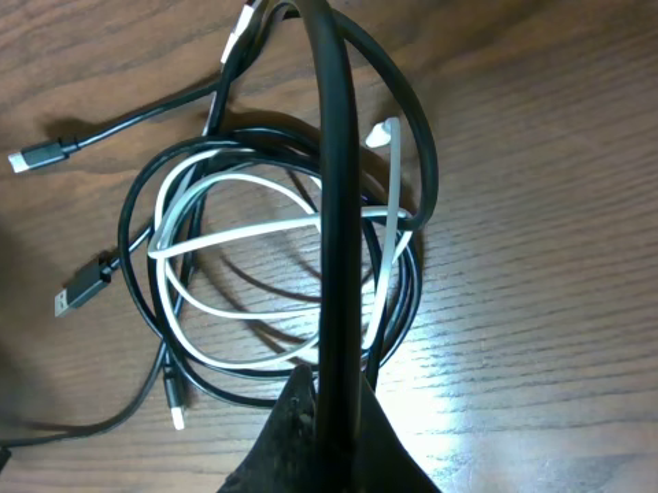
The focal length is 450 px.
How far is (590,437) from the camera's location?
0.205 m

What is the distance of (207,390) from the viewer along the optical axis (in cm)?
23.4

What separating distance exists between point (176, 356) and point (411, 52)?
0.184m

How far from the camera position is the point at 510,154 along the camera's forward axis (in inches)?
7.05

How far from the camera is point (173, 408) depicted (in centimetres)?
24.1

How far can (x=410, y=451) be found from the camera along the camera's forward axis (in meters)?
0.225

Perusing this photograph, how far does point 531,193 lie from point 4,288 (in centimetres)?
28.3

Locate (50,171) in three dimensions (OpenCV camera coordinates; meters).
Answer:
(-0.144, -0.039, 0.223)

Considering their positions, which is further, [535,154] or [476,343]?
[476,343]

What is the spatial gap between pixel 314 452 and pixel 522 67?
16.2cm

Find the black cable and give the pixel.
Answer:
(336,206)

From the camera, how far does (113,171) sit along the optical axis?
0.709ft

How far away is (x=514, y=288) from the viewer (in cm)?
19.3

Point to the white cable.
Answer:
(237, 232)

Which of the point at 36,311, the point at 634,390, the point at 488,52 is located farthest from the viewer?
the point at 36,311

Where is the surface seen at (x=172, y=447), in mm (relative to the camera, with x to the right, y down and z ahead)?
(-92, 118, 257)

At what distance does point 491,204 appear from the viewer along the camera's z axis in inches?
7.31

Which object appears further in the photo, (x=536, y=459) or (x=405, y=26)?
(x=536, y=459)

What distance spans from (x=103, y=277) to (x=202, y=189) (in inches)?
3.08
